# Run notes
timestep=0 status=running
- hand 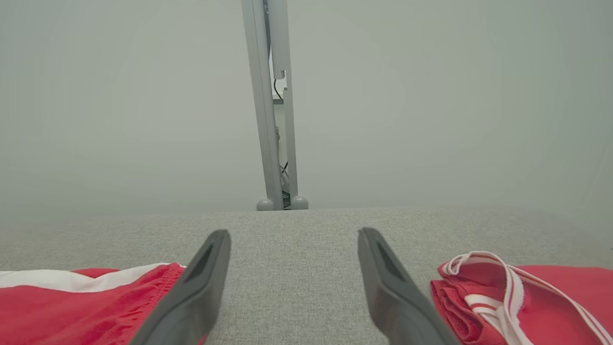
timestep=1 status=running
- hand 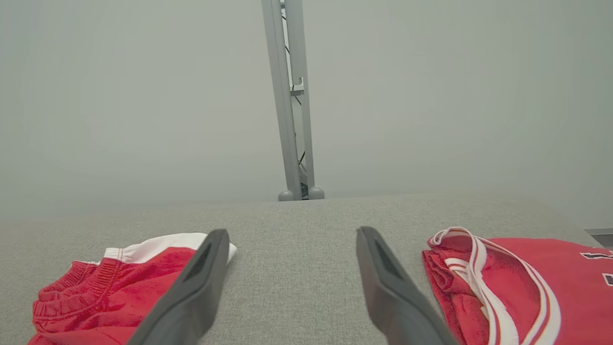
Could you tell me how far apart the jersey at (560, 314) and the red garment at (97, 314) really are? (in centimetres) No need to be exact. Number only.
39

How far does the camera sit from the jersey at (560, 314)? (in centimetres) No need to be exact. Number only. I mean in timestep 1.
25

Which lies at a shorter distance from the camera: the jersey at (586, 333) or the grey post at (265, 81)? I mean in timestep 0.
jersey

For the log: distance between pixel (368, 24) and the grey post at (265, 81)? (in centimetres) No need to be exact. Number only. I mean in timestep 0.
21

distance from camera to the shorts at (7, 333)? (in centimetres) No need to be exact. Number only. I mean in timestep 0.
18

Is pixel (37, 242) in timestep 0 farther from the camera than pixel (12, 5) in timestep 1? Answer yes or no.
no

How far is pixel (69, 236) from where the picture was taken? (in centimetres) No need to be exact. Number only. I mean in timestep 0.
36

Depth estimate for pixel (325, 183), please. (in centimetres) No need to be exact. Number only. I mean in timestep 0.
70

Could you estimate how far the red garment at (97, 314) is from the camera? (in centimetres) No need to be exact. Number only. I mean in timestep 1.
26

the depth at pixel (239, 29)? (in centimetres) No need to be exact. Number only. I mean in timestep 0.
59

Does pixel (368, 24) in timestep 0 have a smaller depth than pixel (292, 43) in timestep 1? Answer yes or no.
yes

